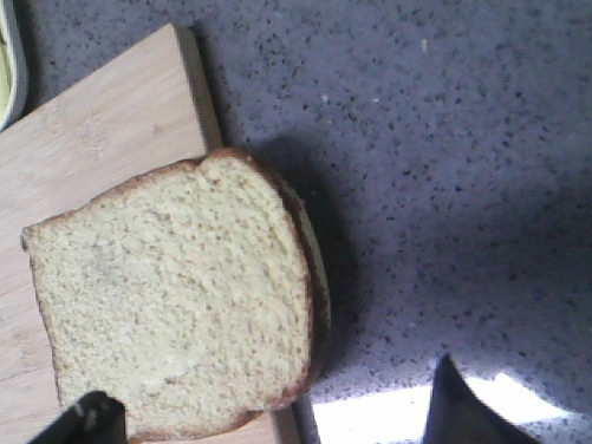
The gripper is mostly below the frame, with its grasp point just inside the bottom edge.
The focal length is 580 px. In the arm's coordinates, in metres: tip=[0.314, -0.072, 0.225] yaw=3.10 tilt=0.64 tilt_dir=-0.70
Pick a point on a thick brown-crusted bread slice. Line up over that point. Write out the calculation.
Thick brown-crusted bread slice: at (182, 296)
Going straight down, the gripper lands at: (436, 356)
Error right in the picture ~ -0.091 m
Error up in the picture ~ 0.024 m
Picture right, in the arm's axes = (cos(yaw), sin(yaw)) = (cos(3.10), sin(3.10)) = (-0.999, 0.042)
Picture up, in the arm's axes = (-sin(yaw), cos(yaw)) = (-0.042, -0.999)
Move = error right * picture right + error up * picture up = -0.091 * (-0.999, 0.042) + 0.024 * (-0.042, -0.999) = (0.090, -0.028) m
New position = tip + move = (0.314, -0.072) + (0.090, -0.028) = (0.404, -0.100) m
Length of the move = sqrt(0.090**2 + (-0.028)**2) = 0.094 m
Lined up before moving (within 0.02 m)? 0.094 >= 0.02, so no
